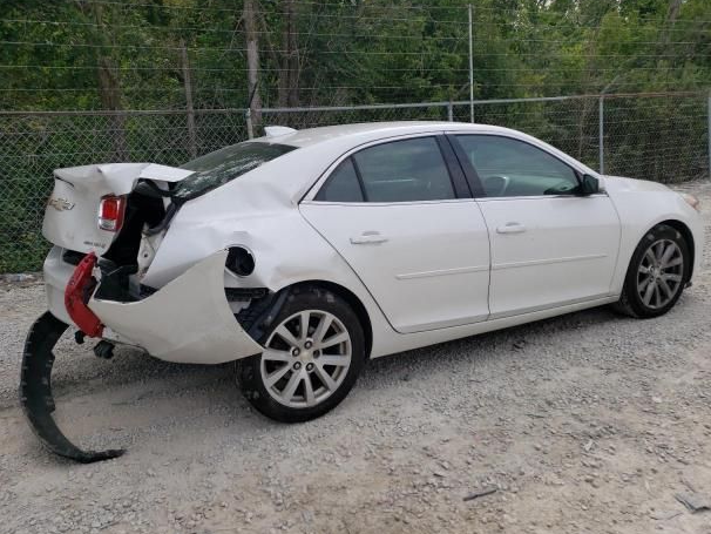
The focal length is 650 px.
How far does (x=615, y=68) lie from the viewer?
13528 mm

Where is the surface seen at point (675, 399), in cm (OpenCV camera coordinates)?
(177, 73, 361)

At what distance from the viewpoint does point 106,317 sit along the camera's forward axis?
3.09 m

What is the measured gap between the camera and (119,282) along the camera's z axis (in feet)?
10.9

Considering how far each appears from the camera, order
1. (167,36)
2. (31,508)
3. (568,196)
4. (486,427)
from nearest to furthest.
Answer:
(31,508), (486,427), (568,196), (167,36)

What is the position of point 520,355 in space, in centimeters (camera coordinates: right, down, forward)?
(109, 58, 431)

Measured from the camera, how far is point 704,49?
1506 centimetres

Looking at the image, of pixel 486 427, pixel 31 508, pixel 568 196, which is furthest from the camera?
pixel 568 196

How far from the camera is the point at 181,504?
284 cm

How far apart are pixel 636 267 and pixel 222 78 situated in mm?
6287

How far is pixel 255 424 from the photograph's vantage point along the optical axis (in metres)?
3.50

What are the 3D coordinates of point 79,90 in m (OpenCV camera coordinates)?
(-3.51, -2.23, 8.26)

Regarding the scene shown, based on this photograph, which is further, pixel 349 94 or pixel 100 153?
pixel 349 94

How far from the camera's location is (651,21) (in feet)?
51.9

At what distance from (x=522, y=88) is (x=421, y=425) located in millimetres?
9358

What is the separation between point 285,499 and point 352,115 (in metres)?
7.52

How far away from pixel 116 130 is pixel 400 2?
199 inches

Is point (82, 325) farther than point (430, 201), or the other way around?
point (430, 201)

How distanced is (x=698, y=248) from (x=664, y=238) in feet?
1.32

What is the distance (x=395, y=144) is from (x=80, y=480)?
247 cm

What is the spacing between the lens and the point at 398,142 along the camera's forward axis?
12.9ft

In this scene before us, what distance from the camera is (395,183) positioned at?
385 centimetres

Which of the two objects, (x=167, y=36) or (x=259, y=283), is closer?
(x=259, y=283)
